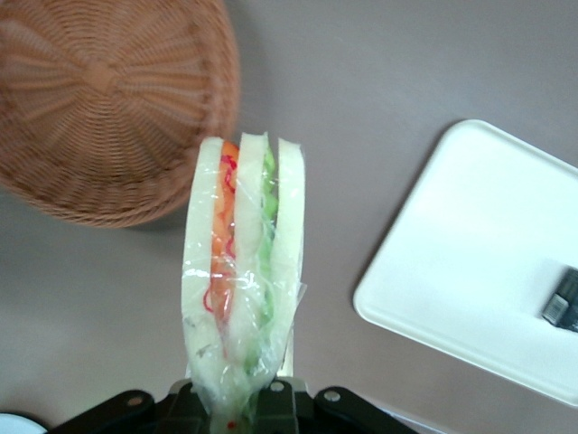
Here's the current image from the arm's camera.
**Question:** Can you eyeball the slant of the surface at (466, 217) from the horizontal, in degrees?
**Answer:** 0 deg

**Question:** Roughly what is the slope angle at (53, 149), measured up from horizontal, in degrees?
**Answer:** 6 deg

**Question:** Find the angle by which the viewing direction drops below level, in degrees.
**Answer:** 73 deg

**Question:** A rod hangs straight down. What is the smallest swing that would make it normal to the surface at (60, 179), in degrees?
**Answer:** 53 deg

